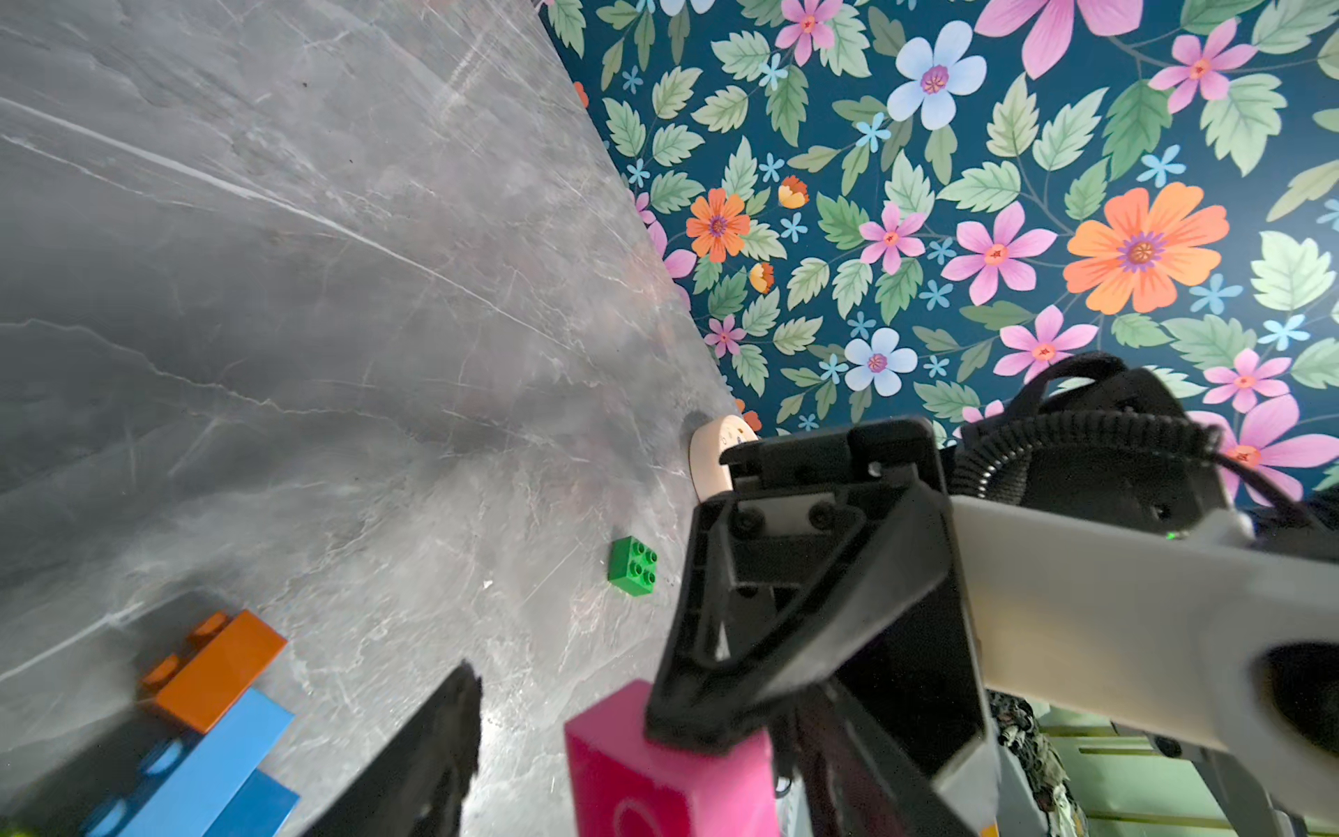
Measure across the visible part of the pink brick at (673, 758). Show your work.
True size ~ 3.6 cm
Edges: (568, 758), (771, 758)
Size in pixels = 771 - 568 = 203 px
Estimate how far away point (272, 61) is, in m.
0.28
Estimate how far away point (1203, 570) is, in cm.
8.9
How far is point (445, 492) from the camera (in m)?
0.28
